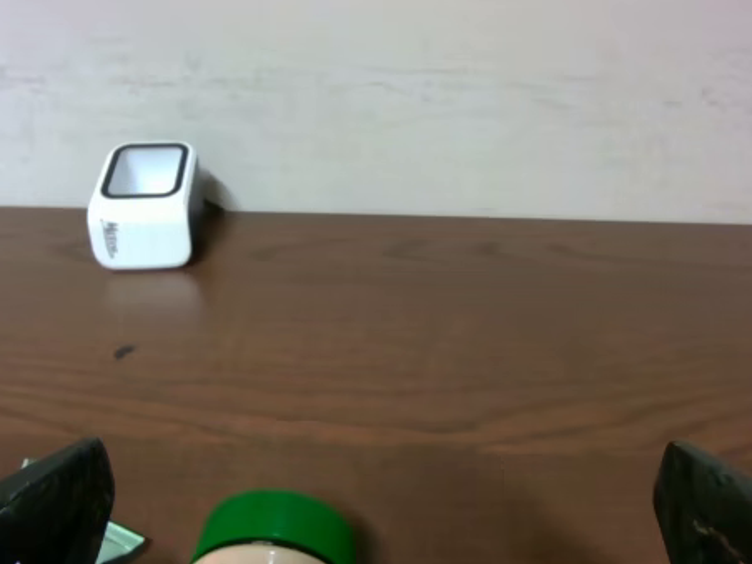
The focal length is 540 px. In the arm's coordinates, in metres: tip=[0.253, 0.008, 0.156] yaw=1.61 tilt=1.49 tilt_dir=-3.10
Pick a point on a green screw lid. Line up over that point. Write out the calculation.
Green screw lid: at (277, 516)
Going straight down, the gripper lands: below the image
Offset right in the image ~ -0.041 m
Offset up in the image ~ 0.072 m
Image right, in the arm's axes = (cos(yaw), sin(yaw)) = (cos(1.61), sin(1.61)) = (-0.039, 0.999)
Image up, in the arm's axes = (-sin(yaw), cos(yaw)) = (-0.999, -0.039)
Move = offset right * image right + offset up * image up = -0.041 * (-0.039, 0.999) + 0.072 * (-0.999, -0.039) = (-0.070, -0.044) m
Goal = tip + move = (0.253, 0.008) + (-0.070, -0.044) = (0.183, -0.036) m
Length of the move = sqrt((-0.070)**2 + (-0.044)**2) = 0.083 m
Lined up before moving (within 0.02 m)? 0.083 >= 0.02, so no
